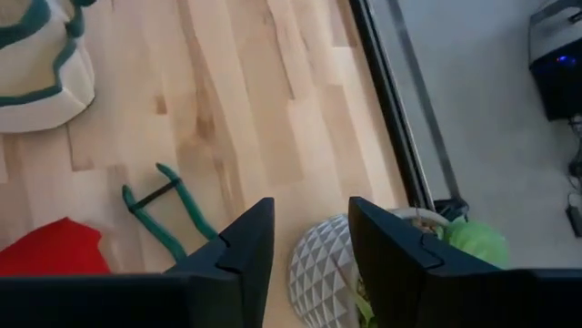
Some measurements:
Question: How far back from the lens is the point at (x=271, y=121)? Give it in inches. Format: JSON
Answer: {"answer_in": 13.3}

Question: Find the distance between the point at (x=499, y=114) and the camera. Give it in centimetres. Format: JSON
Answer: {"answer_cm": 187.5}

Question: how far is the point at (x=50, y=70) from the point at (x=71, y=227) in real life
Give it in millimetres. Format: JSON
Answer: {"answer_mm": 113}

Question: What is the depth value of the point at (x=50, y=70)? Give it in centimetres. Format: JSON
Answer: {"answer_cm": 17.8}

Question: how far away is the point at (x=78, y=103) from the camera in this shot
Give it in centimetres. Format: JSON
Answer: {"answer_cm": 23.3}

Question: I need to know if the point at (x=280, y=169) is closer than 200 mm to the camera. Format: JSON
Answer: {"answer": false}

